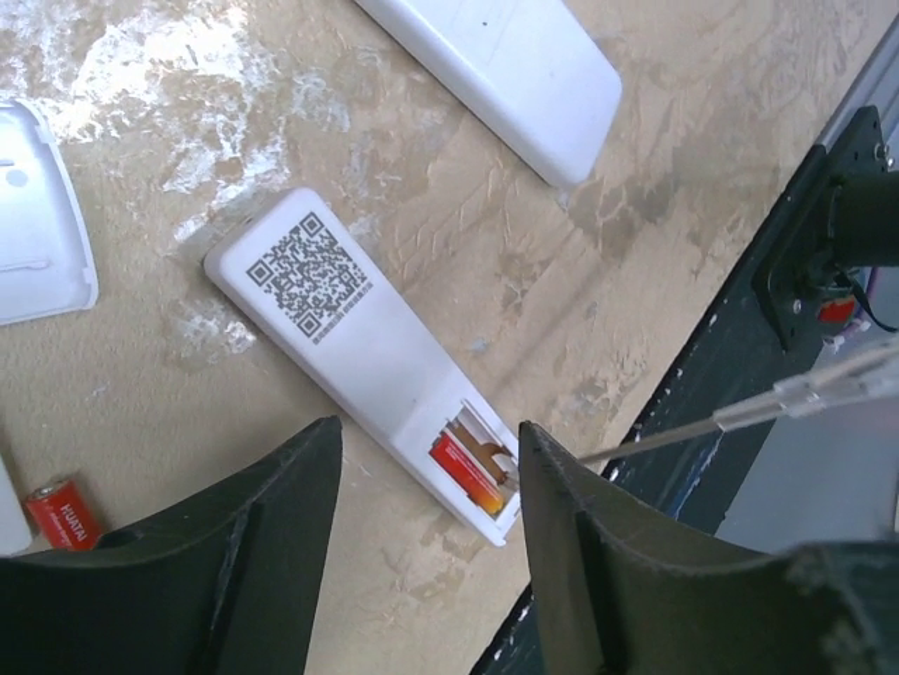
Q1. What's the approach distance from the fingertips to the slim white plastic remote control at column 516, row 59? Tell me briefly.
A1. Close to 120mm.

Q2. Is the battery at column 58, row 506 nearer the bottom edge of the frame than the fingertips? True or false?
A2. True.

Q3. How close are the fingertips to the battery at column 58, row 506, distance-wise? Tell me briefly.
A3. Close to 93mm.

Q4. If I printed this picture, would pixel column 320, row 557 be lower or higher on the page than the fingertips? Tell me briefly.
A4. In the picture, pixel column 320, row 557 appears lower than the fingertips.

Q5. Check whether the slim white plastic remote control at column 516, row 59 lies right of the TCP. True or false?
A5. True.

